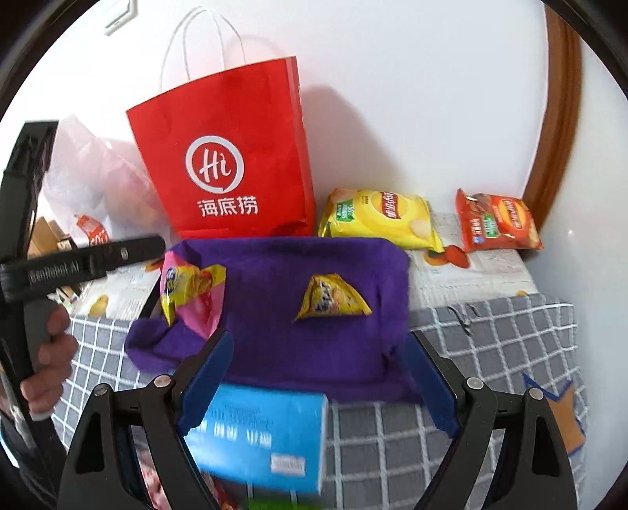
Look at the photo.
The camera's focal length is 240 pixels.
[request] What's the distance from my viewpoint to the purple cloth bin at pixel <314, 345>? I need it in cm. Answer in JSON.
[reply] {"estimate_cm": 25.7}
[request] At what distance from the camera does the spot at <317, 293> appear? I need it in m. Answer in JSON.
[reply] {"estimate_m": 0.248}
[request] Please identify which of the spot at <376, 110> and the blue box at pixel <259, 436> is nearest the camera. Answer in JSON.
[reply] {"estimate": "blue box at pixel <259, 436>"}
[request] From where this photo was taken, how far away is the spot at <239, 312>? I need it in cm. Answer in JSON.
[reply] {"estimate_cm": 29.1}
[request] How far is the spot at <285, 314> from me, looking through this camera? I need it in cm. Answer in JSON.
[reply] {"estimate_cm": 28.7}
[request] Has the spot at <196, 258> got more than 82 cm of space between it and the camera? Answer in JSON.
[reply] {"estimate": false}
